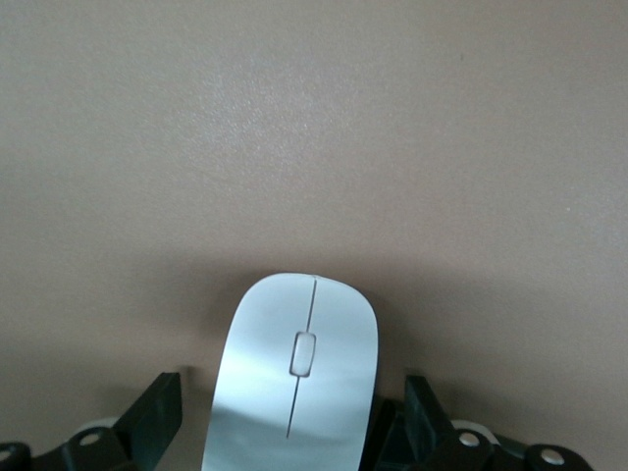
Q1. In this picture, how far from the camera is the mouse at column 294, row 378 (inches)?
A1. 5.5

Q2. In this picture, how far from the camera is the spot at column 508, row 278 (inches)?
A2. 6.2

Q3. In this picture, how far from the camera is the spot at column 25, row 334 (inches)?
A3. 6.1

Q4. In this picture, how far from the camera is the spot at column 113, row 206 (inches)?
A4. 6.0

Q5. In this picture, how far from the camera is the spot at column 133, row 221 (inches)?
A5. 6.0

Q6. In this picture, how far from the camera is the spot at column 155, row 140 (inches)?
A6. 5.9

